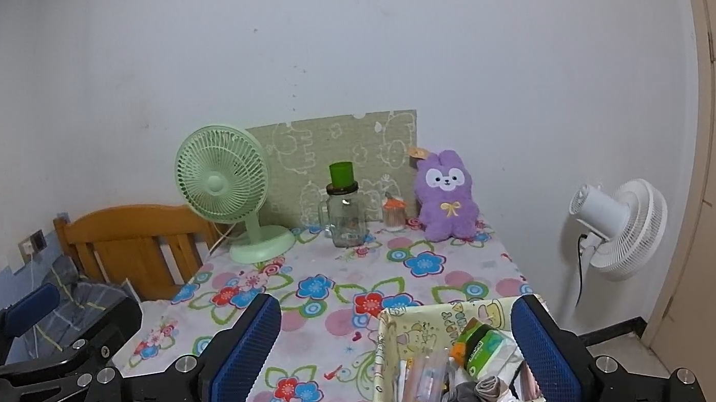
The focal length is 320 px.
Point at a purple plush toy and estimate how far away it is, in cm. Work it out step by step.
Pixel: (444, 181)
Edges: (419, 200), (471, 192)
Span in pixels = √((471 − 419)² + (200 − 192)²) = 53 px
Real span ≈ 12.3 cm
Distance = focal length × real span ÷ span in pixels = 320 × 12.3 ÷ 53 = 74.3 cm
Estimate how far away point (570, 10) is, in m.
0.645
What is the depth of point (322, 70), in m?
0.700
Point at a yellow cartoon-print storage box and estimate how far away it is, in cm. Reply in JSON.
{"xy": [407, 331], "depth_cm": 36.2}
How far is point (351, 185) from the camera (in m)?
0.681
